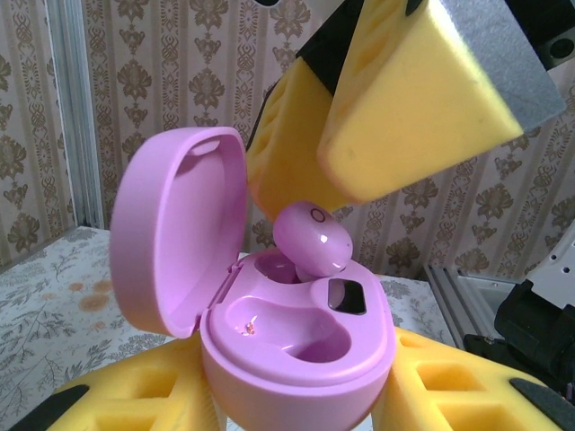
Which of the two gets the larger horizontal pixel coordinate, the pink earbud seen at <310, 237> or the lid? The pink earbud.
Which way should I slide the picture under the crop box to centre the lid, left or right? Right.
